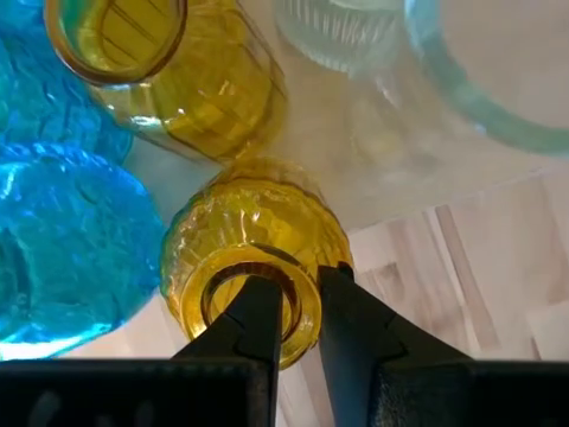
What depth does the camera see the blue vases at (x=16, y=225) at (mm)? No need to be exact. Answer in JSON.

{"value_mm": 104}

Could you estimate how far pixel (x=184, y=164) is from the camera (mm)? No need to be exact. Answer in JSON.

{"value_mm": 198}

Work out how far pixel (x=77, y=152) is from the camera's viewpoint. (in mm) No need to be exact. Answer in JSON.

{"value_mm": 131}

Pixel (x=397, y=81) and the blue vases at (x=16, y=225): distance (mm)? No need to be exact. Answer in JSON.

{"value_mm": 170}

